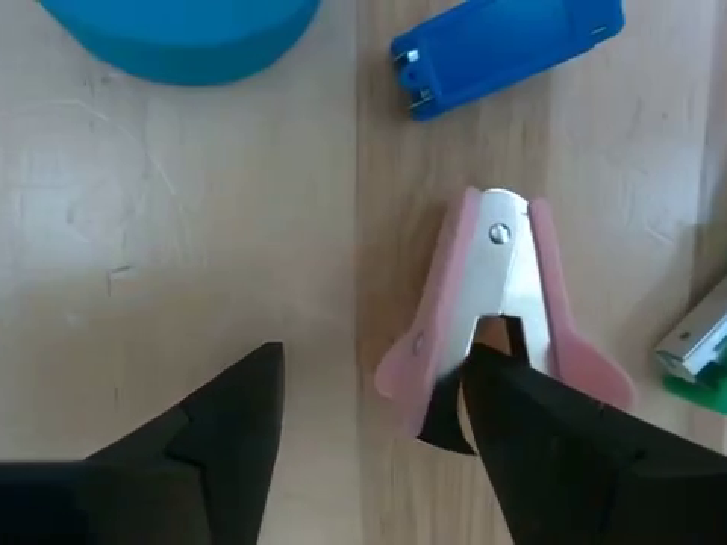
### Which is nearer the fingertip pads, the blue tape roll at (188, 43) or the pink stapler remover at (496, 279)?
The pink stapler remover

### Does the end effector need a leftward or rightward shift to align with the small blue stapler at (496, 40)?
Right

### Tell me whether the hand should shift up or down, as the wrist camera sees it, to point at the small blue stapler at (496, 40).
Up

